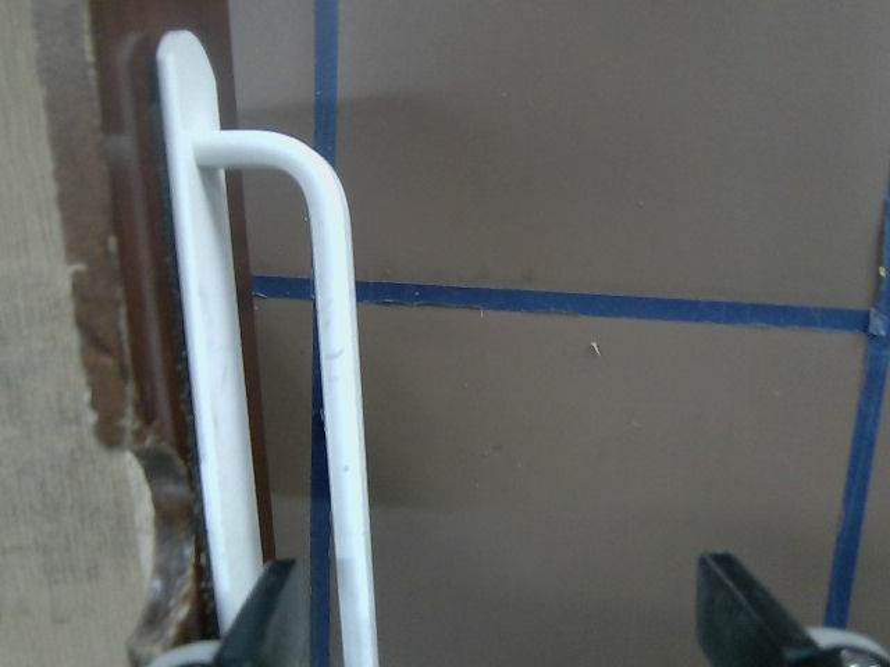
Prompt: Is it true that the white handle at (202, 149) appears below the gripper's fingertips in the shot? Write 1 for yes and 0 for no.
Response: 0

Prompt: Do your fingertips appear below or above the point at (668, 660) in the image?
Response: above

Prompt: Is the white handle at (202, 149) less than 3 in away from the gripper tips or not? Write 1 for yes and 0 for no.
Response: 0

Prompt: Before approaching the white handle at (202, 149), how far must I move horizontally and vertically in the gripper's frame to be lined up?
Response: left by 3.0 in / up by 4.1 in

